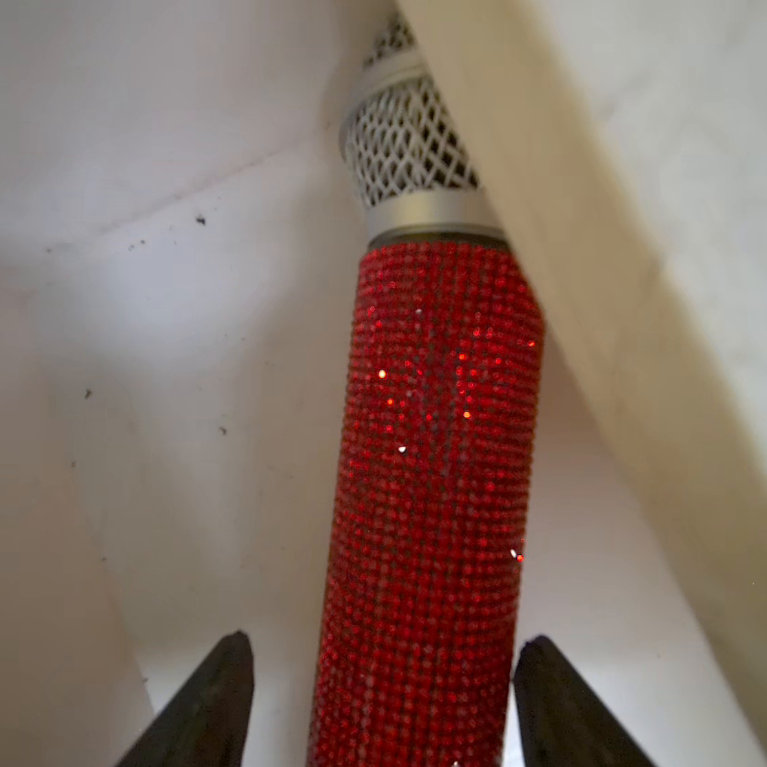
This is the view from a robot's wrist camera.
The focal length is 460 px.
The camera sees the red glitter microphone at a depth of 3.2 inches.
